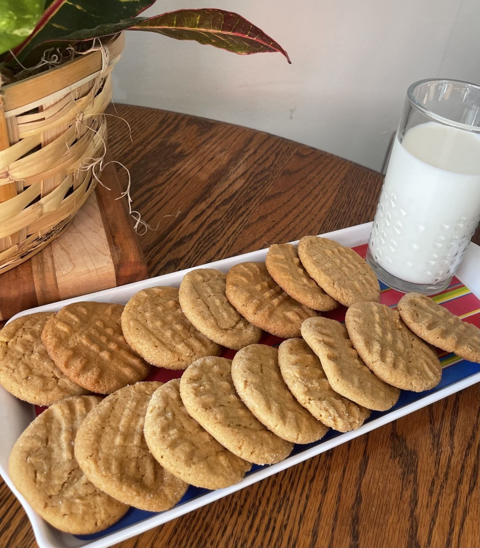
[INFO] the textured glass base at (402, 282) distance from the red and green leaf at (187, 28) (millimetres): 240
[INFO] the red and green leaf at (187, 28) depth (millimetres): 483
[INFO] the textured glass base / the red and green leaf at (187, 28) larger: red and green leaf
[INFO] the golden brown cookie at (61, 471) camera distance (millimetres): 408
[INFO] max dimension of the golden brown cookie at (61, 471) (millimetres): 69
